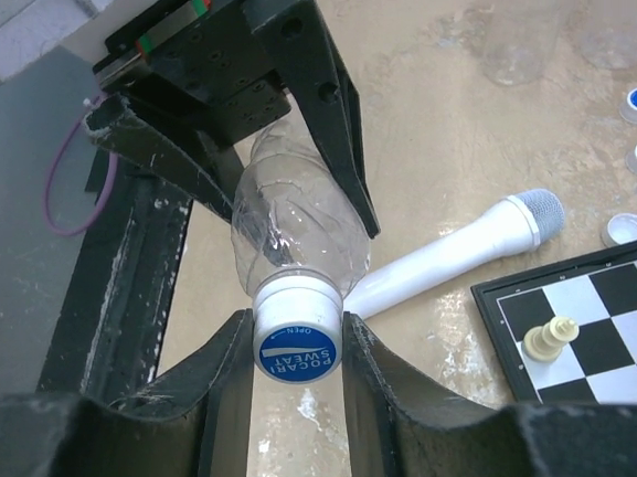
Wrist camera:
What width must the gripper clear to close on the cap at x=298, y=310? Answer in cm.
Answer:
2.7 centimetres
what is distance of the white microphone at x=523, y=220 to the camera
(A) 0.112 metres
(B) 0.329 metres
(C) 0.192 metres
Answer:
B
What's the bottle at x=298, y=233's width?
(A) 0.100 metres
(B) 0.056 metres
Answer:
B
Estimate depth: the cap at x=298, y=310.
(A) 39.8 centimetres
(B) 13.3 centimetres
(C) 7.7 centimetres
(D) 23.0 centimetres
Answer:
B
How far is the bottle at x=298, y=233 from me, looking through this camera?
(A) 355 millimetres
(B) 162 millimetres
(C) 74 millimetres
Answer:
B
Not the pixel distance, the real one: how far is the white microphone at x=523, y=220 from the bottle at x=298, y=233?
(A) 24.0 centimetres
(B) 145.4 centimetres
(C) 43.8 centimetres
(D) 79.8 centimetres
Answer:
A
